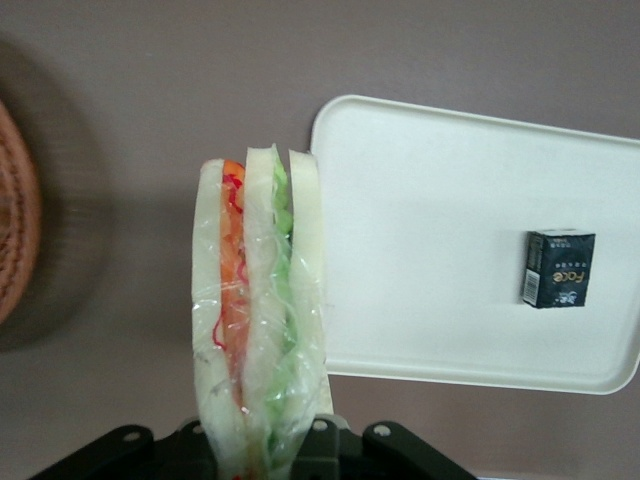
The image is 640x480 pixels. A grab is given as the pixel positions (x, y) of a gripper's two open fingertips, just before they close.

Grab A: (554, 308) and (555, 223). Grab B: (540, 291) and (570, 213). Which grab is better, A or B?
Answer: A

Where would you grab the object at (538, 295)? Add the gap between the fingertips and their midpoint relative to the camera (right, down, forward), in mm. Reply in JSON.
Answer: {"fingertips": [[511, 268], [594, 266]], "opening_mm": 87, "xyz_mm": [230, 23, 385]}

